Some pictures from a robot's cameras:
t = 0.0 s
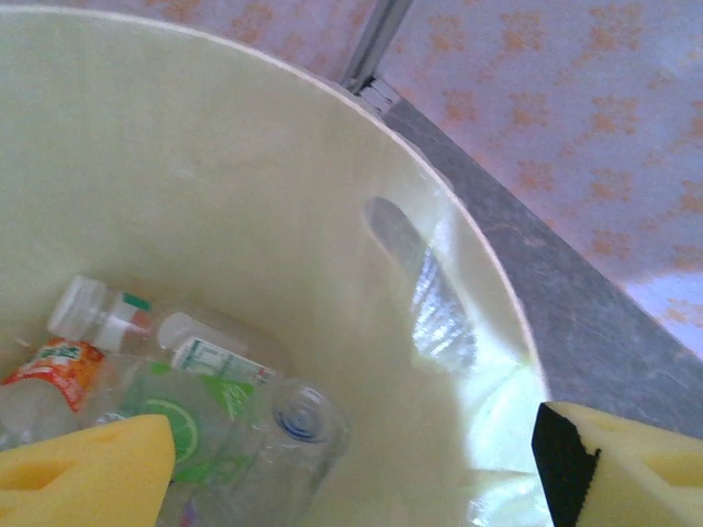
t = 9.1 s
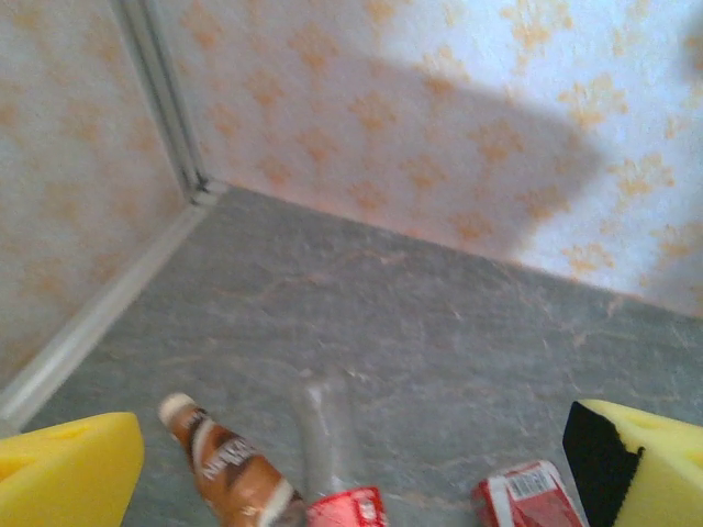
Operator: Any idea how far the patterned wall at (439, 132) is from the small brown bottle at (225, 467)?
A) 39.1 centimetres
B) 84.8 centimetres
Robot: A)
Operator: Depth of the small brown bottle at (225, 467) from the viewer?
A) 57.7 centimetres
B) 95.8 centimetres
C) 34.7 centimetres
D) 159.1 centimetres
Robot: C)
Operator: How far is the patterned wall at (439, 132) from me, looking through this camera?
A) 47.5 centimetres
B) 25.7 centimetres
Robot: A)
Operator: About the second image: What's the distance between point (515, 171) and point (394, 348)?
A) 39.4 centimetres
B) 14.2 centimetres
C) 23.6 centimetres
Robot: C)
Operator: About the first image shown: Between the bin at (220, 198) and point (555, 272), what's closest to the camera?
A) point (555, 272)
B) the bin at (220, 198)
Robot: B)
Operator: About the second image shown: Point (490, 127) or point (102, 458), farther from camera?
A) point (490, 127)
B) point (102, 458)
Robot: A)
